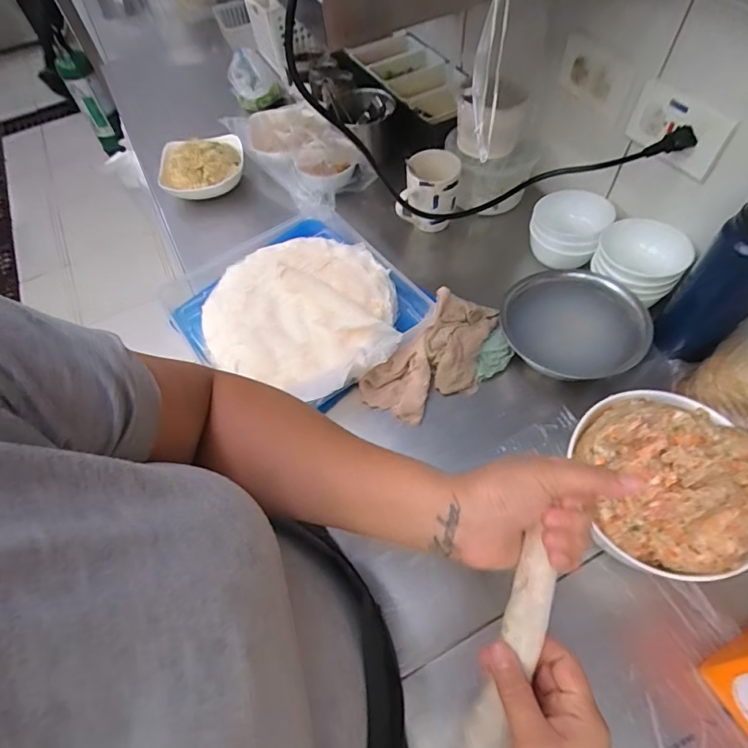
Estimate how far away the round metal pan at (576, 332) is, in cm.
57.1
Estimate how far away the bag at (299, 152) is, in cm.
83.4
